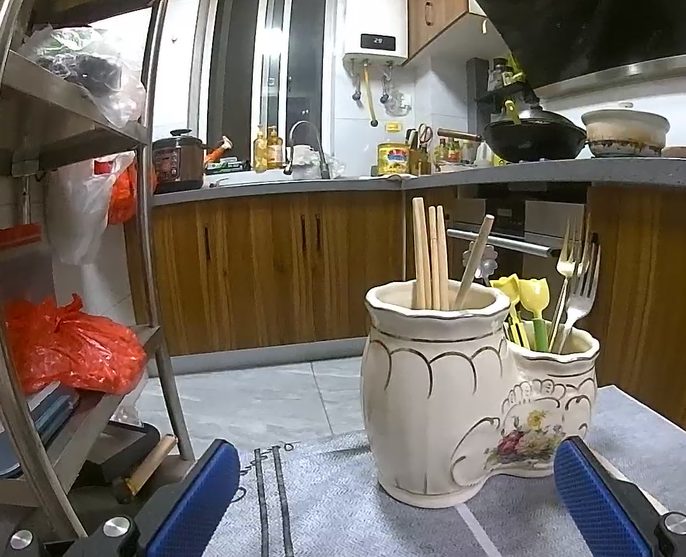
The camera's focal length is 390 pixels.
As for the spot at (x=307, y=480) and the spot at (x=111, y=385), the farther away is the spot at (x=111, y=385).
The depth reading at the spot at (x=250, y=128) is 85 inches.
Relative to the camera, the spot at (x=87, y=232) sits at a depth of 34 inches.
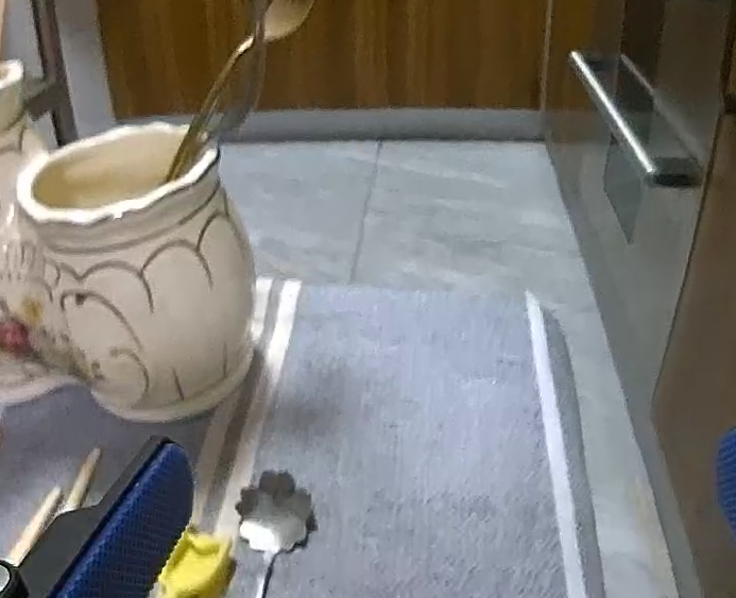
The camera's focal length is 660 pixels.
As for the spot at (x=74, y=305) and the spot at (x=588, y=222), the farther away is the spot at (x=588, y=222).
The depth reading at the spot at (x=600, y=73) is 40 inches.
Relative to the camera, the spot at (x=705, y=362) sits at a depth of 24 inches.
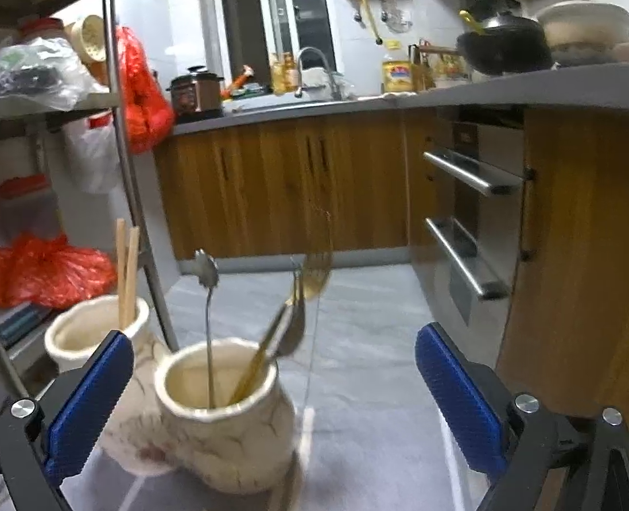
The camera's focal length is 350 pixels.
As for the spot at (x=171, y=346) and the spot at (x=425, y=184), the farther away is the spot at (x=425, y=184).
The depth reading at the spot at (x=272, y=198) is 64 inches.
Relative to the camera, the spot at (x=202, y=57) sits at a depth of 69 inches.
